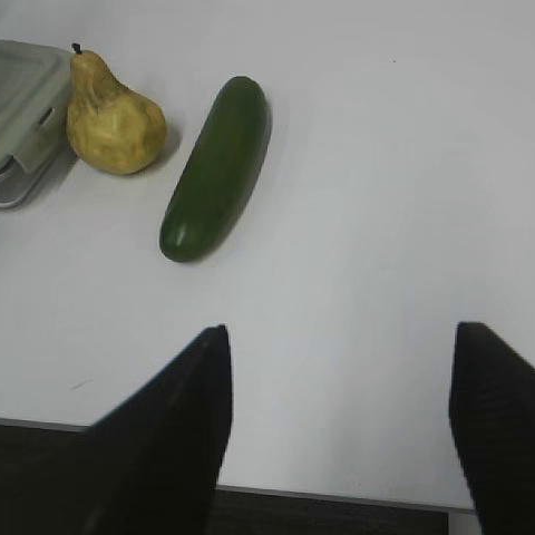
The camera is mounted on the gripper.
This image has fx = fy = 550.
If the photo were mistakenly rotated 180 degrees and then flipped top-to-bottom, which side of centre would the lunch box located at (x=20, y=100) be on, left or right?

right

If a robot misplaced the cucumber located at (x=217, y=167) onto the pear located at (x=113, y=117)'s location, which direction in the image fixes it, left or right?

right

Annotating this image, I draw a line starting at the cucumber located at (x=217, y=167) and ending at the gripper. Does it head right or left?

right

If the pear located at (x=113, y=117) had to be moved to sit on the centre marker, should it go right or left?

right

